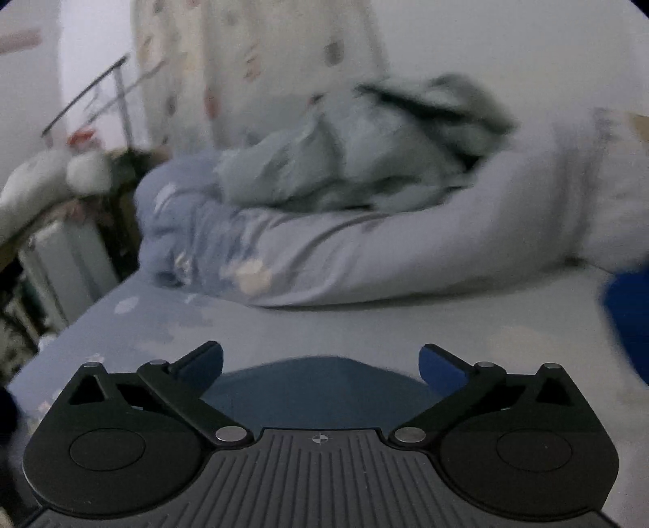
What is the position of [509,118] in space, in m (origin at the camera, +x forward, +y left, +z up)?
(0.467, -0.379, 0.308)

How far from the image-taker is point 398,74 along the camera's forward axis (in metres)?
0.814

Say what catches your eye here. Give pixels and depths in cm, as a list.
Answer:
- slate-blue garment (320,385): 35.0 cm

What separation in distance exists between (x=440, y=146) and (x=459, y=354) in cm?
32.8

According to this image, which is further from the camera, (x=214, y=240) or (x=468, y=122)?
(x=214, y=240)

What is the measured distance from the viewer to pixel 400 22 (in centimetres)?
71.7

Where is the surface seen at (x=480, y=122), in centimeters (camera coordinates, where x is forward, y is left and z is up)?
(44.2, -28.5, 26.6)

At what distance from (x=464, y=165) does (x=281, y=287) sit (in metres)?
0.387

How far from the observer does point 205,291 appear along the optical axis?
65.8 cm

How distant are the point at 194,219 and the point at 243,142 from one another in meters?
0.612

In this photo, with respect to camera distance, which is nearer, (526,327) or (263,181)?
(526,327)

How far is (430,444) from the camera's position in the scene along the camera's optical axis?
2.05 inches

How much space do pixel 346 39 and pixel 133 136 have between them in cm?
104.9

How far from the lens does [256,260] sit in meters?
0.564

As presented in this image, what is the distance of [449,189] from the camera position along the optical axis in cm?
46.4

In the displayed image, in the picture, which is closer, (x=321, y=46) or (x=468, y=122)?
(x=468, y=122)

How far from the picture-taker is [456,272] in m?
0.454

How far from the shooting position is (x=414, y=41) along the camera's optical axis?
2.420 ft
